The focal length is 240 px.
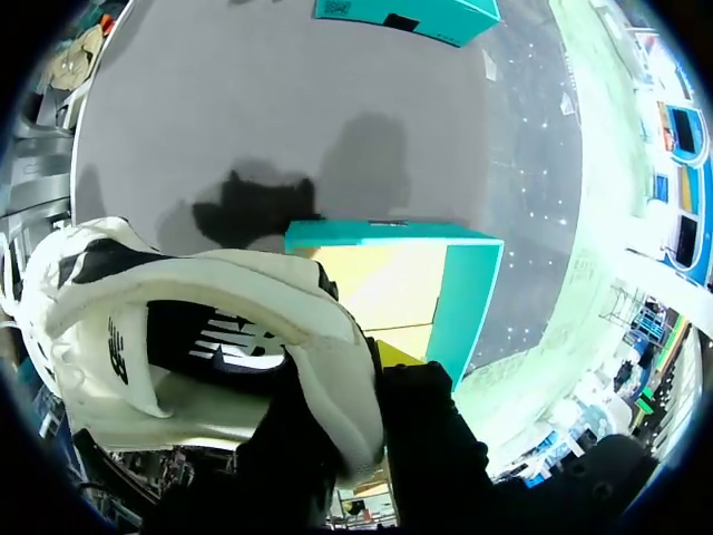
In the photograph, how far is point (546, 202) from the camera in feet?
1.630

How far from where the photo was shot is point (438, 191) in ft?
1.312

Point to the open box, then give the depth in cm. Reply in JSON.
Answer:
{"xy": [390, 280], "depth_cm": 42.7}

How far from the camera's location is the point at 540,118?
39.9 centimetres

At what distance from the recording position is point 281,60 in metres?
0.277

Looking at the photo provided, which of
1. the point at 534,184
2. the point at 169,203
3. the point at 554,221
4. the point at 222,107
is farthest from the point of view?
the point at 554,221

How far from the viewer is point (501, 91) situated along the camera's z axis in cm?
36.1

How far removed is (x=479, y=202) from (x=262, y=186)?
1.316 feet

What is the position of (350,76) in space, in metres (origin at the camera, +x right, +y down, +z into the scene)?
(-0.019, -0.302, 0.310)

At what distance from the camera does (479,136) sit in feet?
1.254

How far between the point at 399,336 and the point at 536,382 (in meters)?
3.294

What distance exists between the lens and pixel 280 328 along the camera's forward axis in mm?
71

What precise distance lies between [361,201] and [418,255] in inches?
5.61

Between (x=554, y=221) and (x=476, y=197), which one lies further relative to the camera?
(x=554, y=221)

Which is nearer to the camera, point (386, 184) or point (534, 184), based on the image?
point (386, 184)

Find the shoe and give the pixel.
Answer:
(202, 323)

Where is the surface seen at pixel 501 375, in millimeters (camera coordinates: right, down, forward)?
(1442, 1212, 1900)

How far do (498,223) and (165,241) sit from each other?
732 millimetres

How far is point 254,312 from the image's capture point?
0.235 feet
